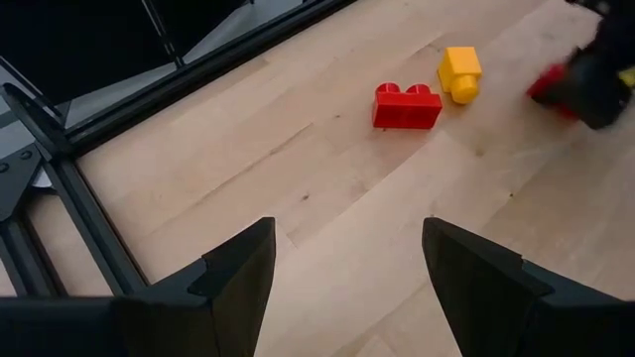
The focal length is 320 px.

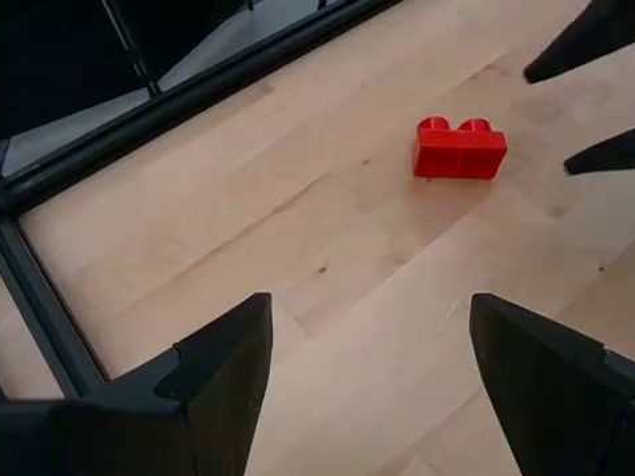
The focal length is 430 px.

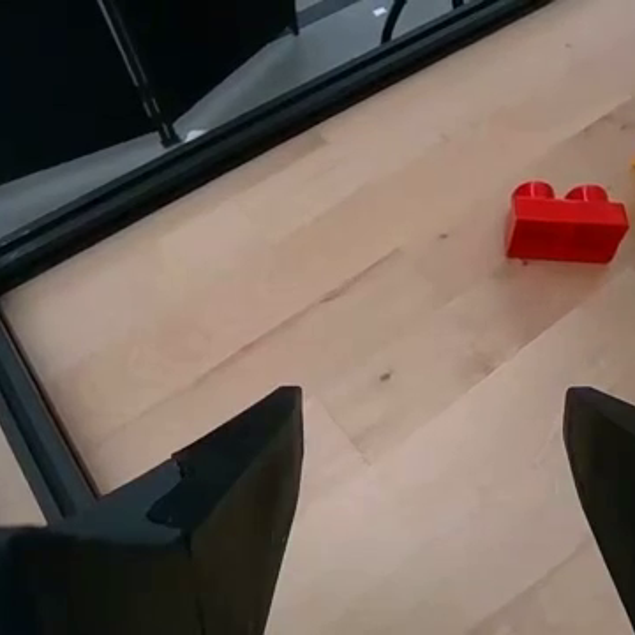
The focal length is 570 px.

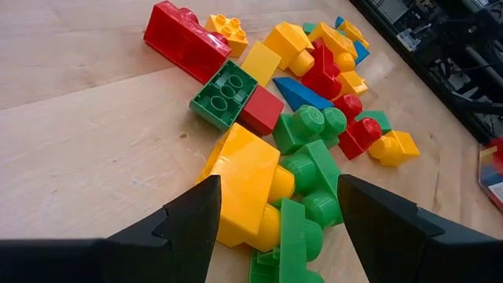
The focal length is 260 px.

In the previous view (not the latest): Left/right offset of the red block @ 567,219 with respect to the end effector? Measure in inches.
right by 3.7 inches
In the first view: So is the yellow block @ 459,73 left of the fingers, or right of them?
right
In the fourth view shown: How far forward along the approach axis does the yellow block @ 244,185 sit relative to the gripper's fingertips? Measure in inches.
1.3 inches
